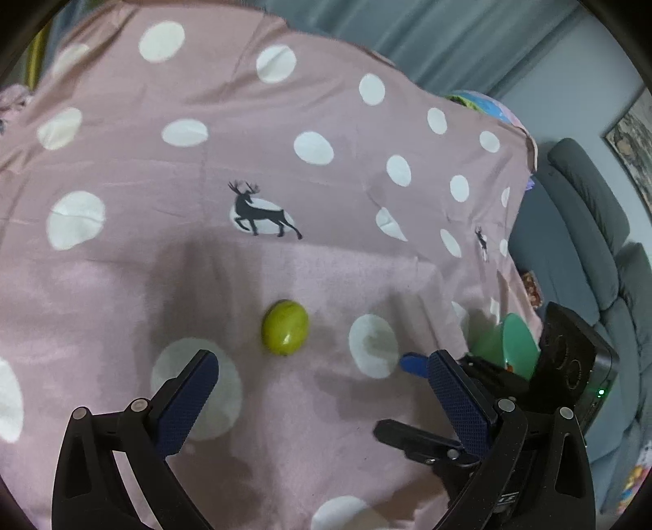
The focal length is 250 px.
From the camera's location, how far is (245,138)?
317mm

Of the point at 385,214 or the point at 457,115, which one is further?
the point at 457,115

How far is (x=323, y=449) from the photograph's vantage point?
177 mm

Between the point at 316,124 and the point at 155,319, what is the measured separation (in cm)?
38.4

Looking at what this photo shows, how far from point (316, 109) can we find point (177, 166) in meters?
0.260

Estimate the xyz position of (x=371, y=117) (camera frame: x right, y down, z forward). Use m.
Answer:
(0.092, -0.315, 0.411)

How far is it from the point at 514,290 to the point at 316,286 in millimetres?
760

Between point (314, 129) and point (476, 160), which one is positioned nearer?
point (314, 129)

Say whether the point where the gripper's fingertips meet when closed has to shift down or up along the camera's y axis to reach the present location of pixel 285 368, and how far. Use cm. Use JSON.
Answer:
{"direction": "down", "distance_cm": 4.1}

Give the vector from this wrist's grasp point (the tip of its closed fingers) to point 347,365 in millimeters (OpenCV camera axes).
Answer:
(23, 50, 101)

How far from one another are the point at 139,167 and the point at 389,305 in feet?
1.113

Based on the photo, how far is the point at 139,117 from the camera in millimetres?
222

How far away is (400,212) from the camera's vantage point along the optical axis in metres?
0.418

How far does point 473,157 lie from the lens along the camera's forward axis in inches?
20.69

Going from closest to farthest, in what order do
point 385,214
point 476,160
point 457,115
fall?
point 385,214 < point 457,115 < point 476,160

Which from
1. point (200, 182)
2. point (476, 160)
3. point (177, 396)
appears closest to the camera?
point (177, 396)

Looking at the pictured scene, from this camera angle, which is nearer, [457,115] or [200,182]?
[200,182]

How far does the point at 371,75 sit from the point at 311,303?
45.4cm

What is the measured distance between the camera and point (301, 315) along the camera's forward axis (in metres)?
0.199

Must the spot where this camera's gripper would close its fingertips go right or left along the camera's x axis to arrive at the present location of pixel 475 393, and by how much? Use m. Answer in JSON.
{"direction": "right", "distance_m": 0.054}

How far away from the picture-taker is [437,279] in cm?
32.9

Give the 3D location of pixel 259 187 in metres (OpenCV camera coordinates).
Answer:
(-0.078, -0.110, 0.283)

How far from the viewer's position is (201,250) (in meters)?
0.192

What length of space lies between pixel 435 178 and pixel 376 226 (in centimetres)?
30.4

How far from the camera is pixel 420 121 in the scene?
461 mm

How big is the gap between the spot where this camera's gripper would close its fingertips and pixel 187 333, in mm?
99

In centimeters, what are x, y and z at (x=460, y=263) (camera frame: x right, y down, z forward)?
(27.8, -3.1, 45.5)
